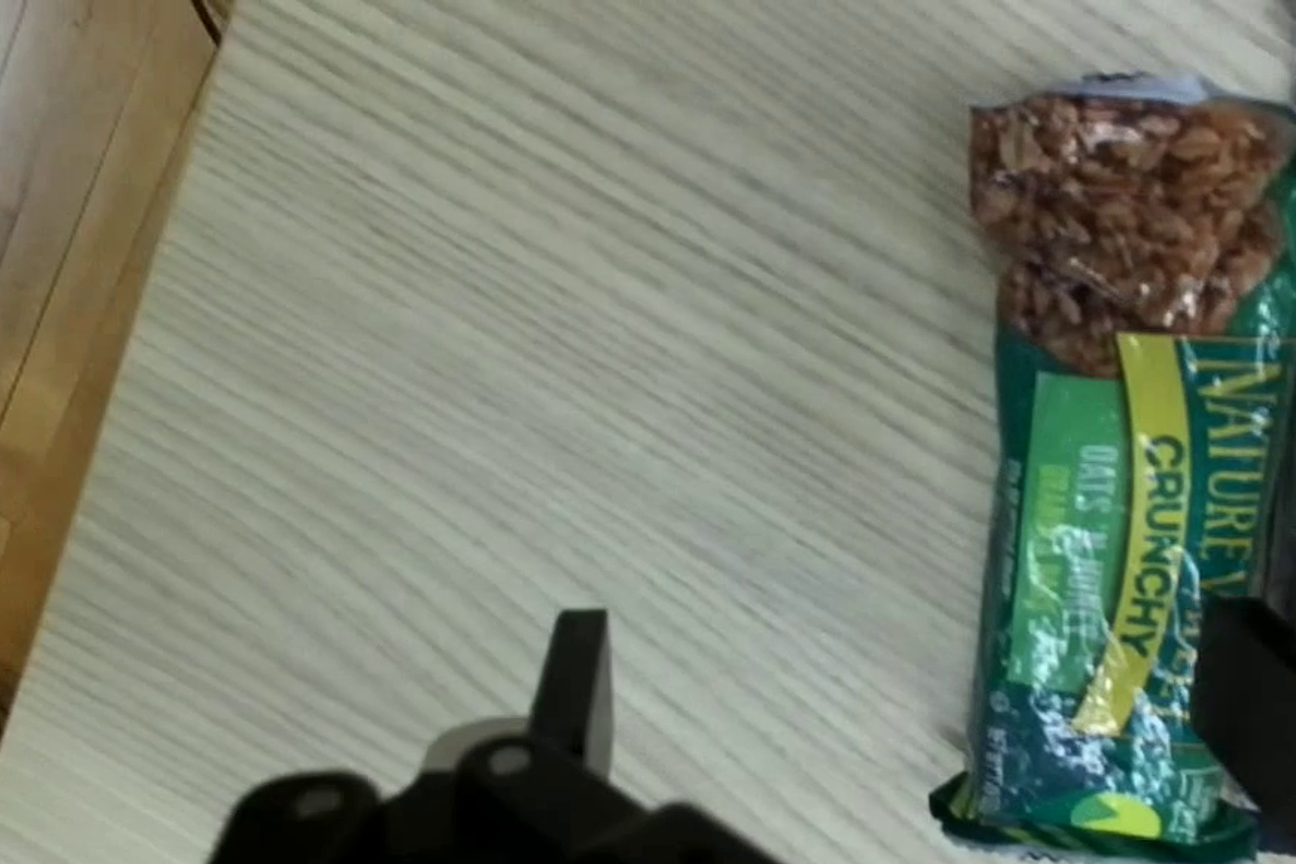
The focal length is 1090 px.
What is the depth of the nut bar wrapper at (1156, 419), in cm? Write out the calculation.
Real size ≈ 11.8 cm
Edge pixels: (1116, 855), (1189, 79)
Size in pixels = √((1189 − 1116)² + (855 − 79)²) = 779 px
Distance from the camera = focal length × real size ÷ size in pixels = 1090 × 11.8 ÷ 779 = 16.5 cm
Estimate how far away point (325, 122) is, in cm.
19.6
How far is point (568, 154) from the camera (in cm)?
18.9
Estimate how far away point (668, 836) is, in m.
0.096
